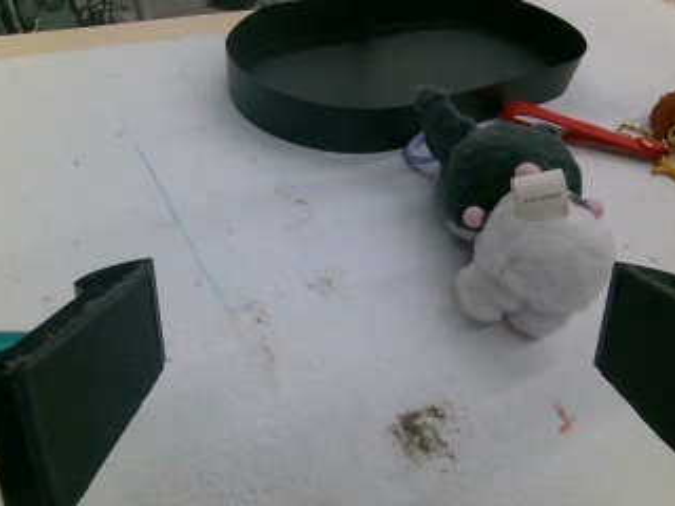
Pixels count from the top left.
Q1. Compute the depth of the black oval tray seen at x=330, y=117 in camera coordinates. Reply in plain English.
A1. About 256 mm from the camera.

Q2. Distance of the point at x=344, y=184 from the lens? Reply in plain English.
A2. The depth is 254 mm.

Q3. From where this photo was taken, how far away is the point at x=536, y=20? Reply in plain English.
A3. It's 407 mm away.

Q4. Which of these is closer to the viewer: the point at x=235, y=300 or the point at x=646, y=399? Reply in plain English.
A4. The point at x=646, y=399, I think.

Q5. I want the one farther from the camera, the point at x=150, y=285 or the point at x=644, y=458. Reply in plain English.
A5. My answer is the point at x=644, y=458.

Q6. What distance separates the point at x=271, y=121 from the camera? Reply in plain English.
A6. 271 mm from the camera.

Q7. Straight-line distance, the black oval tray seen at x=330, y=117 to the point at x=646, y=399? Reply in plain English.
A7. About 212 mm.

